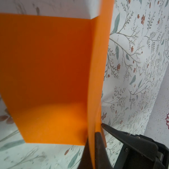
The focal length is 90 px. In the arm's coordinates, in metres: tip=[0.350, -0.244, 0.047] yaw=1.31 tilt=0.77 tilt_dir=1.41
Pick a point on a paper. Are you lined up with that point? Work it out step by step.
Paper: pixel (41, 73)
Spot straight below the gripper: (69, 114)
Gap right in the image ≈ -0.024 m
Gap up in the image ≈ 0.059 m
Image right, in the arm's axes = (cos(yaw), sin(yaw)) = (cos(1.31), sin(1.31)) = (0.258, 0.966)
Image up, in the arm's axes = (-sin(yaw), cos(yaw)) = (-0.966, 0.258)
Move = gap right × image right + gap up × image up = -0.024 × (0.258, 0.966) + 0.059 × (-0.966, 0.258) = (-0.063, -0.008) m
Target = tip + move = (0.350, -0.244) + (-0.063, -0.008) = (0.287, -0.252) m
Distance to move = √((-0.063)² + (-0.008)²) = 0.064 m
Lined up (within 0.02 m)? 0.064 ≥ 0.02, so no
